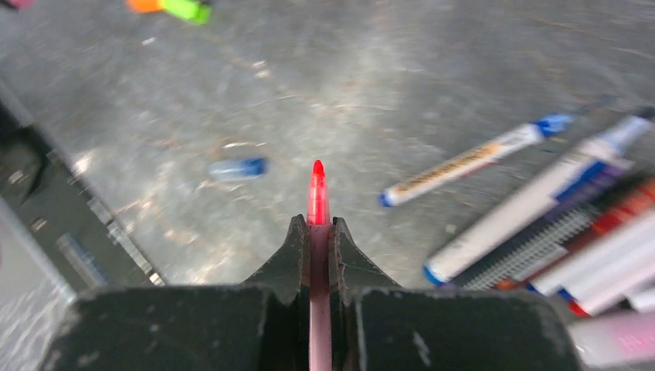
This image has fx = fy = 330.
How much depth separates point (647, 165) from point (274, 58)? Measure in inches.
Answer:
Roughly 2.5in.
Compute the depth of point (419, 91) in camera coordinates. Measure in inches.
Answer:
Roughly 7.7in.
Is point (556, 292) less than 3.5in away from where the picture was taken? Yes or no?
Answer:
No.
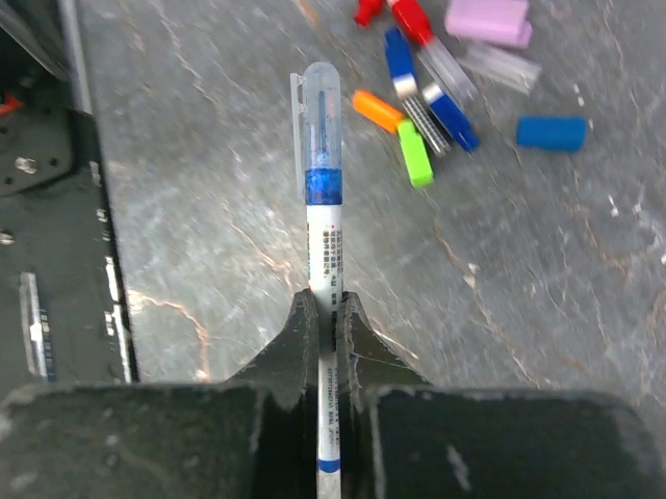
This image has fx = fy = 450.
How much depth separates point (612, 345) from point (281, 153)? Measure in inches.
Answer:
Roughly 2.3in.
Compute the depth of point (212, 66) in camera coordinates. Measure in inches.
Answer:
Roughly 11.7in.
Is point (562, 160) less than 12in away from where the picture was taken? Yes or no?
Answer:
Yes.
